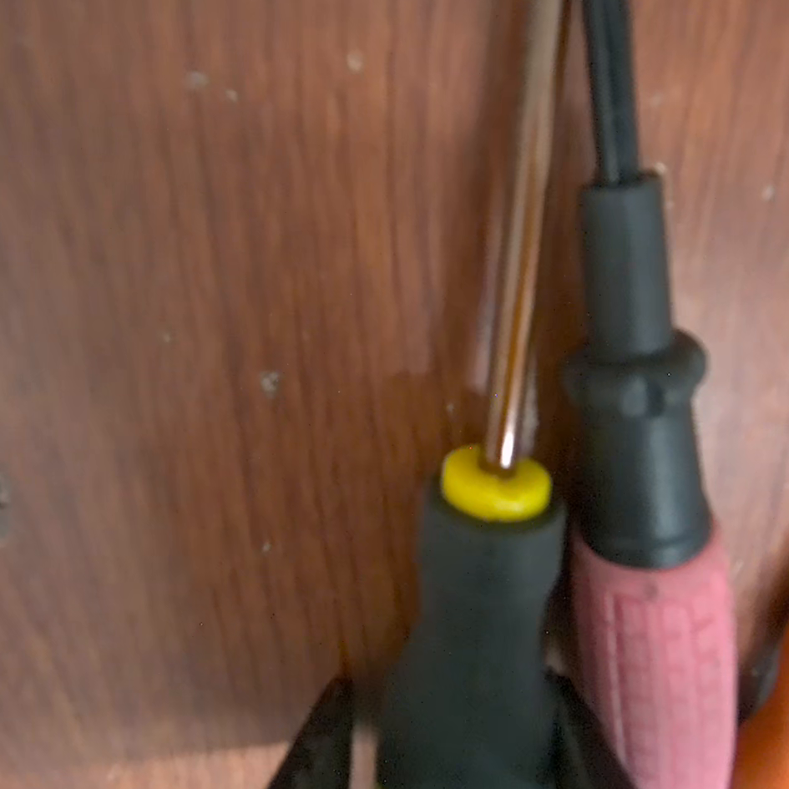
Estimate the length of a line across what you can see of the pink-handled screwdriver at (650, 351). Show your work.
Real size ≈ 1.5 cm
Edge pixels: (569, 360), (700, 346)
Size in the image = √((700 − 569)² + (360 − 346)²) = 132 px
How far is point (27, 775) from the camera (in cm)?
9.4
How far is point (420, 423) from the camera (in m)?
0.079
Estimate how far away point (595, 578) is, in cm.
7.3
